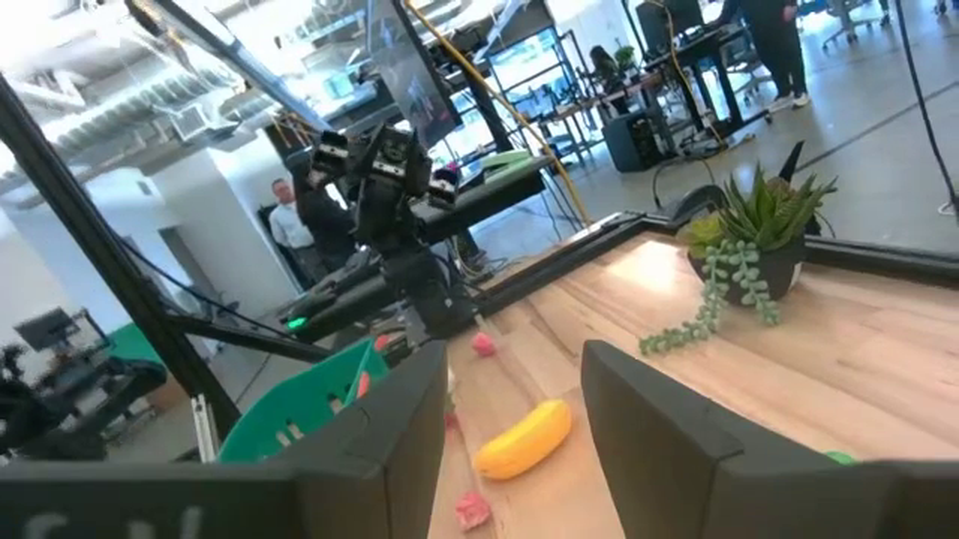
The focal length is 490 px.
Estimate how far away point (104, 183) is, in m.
4.366
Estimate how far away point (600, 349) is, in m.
0.099
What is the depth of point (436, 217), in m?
1.063
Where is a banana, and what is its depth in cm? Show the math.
Position in the image: (511, 454)
Endpoints: (482, 474), (570, 411)
Span in the image = sqrt((570 - 482)**2 + (474 - 411)**2) = 108 px
Physical span ~ 8.9 cm
Distance = focal length * physical span / span in the image = 490 * 8.9 / 108 = 40.4 cm
